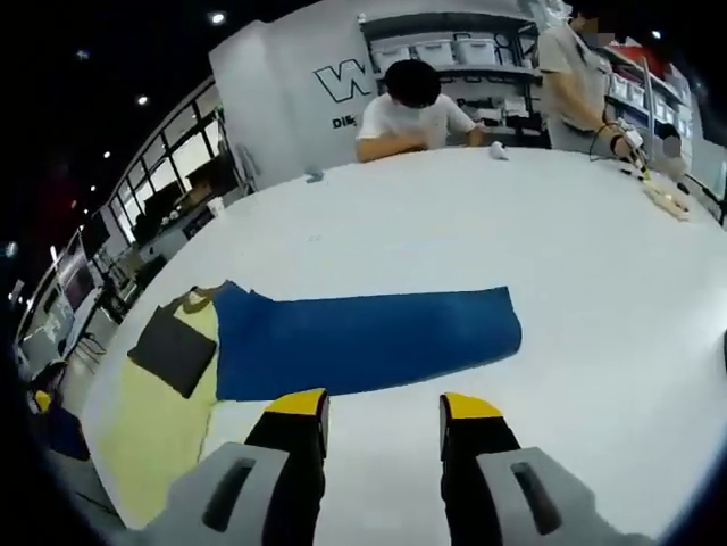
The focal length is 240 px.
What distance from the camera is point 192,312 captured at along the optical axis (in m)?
0.326

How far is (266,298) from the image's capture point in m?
0.310

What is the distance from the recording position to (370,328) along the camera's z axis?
0.233 m

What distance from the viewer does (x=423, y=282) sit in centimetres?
26.9

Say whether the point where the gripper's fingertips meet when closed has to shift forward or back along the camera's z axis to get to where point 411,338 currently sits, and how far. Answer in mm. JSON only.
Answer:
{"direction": "forward", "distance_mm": 85}

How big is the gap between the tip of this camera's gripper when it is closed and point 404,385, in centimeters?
6.1

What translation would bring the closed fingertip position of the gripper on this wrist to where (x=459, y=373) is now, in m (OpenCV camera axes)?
(0.056, 0.018, 0.050)

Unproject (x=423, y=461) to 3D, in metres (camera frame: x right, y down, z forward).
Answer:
(0.033, 0.123, 0.131)

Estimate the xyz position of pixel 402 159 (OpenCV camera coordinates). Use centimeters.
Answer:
(9.1, -42.7, 74.4)

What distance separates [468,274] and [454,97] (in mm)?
2501

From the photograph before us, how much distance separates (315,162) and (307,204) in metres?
2.203

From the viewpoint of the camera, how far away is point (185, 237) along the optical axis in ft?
5.527

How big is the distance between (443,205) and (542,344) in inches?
12.14

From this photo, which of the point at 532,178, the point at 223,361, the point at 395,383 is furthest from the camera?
the point at 532,178

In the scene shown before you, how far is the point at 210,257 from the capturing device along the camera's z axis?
1.681 feet

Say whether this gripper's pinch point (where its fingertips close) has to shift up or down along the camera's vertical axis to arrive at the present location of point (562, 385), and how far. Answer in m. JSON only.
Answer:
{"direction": "down", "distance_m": 0.027}

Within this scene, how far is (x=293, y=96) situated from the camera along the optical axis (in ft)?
6.153

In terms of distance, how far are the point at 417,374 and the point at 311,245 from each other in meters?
0.297

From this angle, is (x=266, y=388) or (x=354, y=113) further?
(x=354, y=113)

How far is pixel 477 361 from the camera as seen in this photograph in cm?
18.0

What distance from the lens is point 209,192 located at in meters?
1.910

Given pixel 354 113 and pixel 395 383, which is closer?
pixel 395 383

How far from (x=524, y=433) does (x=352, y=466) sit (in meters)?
0.127

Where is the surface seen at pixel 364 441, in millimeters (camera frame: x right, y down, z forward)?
(-9, 118, 151)

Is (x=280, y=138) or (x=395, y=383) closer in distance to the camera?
(x=395, y=383)

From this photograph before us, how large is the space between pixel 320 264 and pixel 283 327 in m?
0.121

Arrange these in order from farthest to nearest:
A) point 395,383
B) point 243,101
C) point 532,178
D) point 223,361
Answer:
point 243,101 > point 532,178 > point 223,361 > point 395,383
